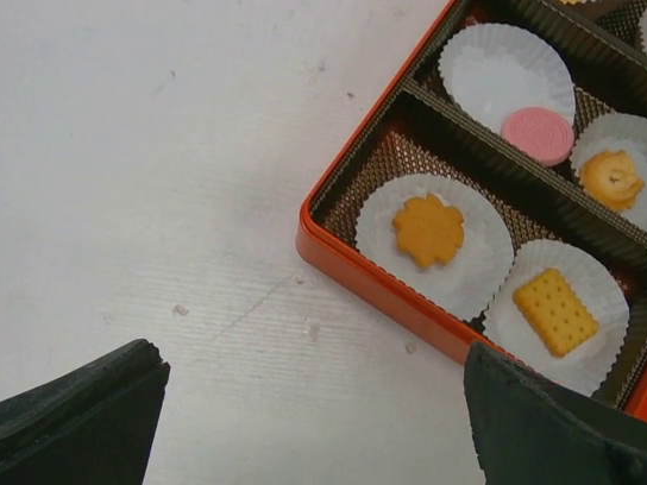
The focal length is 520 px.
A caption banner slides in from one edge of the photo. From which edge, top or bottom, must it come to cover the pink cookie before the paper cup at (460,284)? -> top
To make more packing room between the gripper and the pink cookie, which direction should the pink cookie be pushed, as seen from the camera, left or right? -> right
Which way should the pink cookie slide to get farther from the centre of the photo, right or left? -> right
